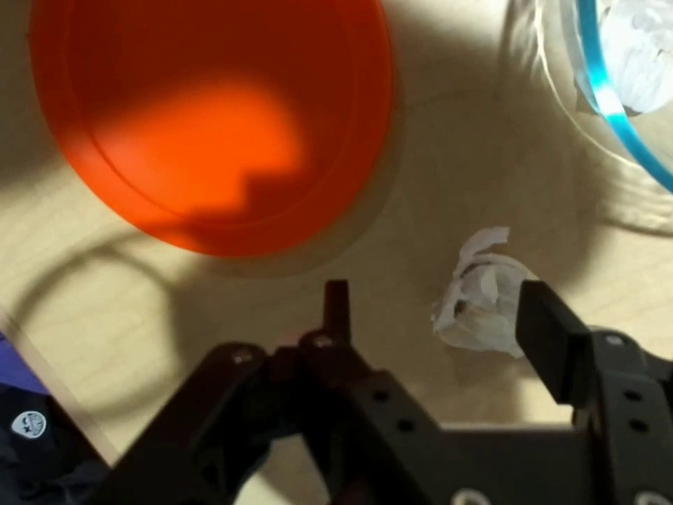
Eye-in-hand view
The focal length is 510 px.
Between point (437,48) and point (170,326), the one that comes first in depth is point (437,48).
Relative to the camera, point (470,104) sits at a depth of 21.0 centimetres.
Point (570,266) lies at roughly 23.0 centimetres from the camera.
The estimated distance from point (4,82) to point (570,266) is 27.2 centimetres.
